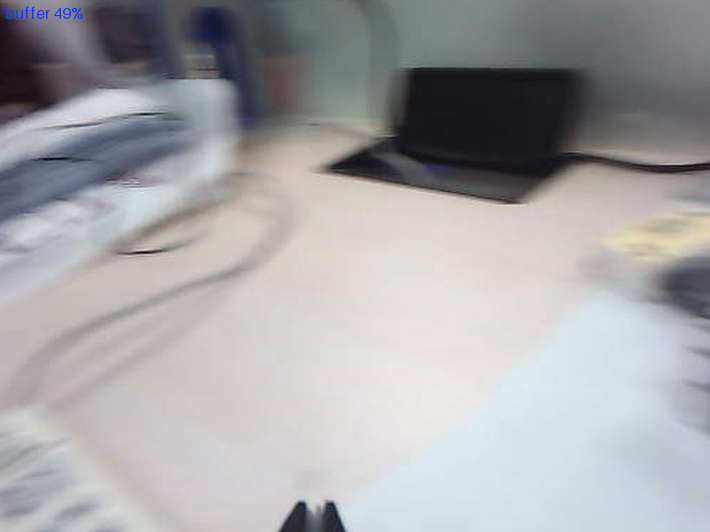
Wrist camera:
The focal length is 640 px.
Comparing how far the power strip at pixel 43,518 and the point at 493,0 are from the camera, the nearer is the power strip at pixel 43,518.
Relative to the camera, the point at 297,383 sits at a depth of 39.0 centimeters.
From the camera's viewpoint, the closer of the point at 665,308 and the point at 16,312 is the point at 665,308.
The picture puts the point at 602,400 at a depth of 33.0 centimeters.
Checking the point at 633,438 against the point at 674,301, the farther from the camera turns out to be the point at 674,301.
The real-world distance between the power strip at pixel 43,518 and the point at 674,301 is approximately 35.5 centimeters.
